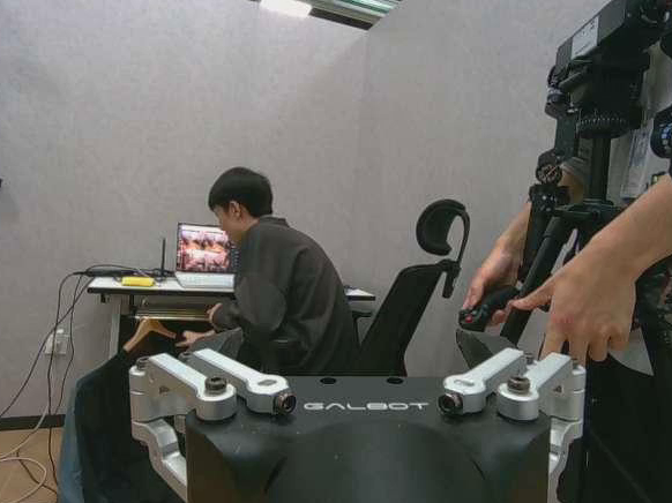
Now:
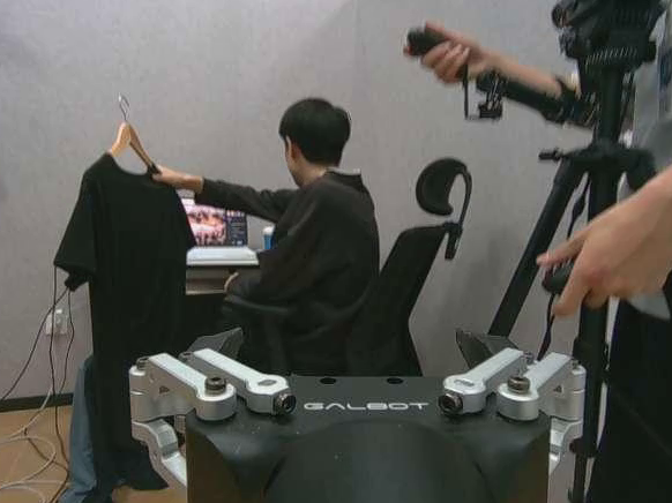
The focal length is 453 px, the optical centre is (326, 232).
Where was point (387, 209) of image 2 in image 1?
[388, 246]
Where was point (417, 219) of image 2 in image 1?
[417, 257]
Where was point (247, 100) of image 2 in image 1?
[257, 132]
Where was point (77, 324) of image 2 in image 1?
[77, 345]
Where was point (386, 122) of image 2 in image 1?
[390, 159]
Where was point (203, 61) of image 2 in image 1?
[216, 93]
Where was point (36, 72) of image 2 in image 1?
[55, 98]
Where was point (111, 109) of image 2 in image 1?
[124, 135]
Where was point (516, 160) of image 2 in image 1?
[515, 204]
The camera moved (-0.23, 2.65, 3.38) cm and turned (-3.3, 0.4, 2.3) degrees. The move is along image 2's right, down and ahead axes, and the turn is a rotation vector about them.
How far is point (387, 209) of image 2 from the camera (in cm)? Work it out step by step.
Match in image 1: (388, 246)
Lens distortion: small
With the camera's turn undone = (388, 246) rotated by (3.3, -0.4, -2.3) degrees = (385, 217)
Disparity in y = 217 - 209 = 8 px, too small to triangulate
Depth by eye: about 212.1 cm
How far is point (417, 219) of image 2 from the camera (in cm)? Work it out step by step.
Match in image 1: (417, 257)
Lens distortion: small
With the camera's turn undone = (417, 257) rotated by (3.3, -0.4, -2.3) degrees = (414, 227)
Disparity in y = 227 - 219 = 8 px, too small to triangulate
Depth by eye: about 185.9 cm
